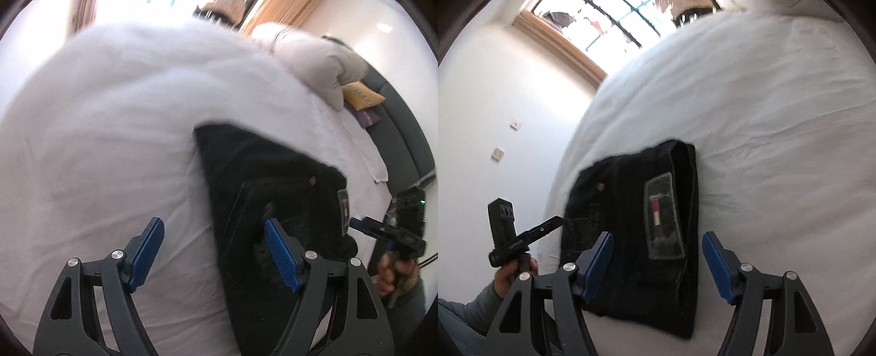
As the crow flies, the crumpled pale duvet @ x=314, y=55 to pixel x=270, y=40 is 17.1 inches.
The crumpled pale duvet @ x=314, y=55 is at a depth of 24.7 inches.
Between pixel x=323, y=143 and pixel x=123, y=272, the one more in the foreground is pixel x=123, y=272.
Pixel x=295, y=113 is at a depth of 15.6 inches.
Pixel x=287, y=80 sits 22.5 inches from the camera.
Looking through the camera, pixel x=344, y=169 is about 15.5 inches away.
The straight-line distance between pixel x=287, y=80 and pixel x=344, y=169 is 16.6 inches.
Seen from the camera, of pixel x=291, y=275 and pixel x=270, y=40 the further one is pixel x=270, y=40.
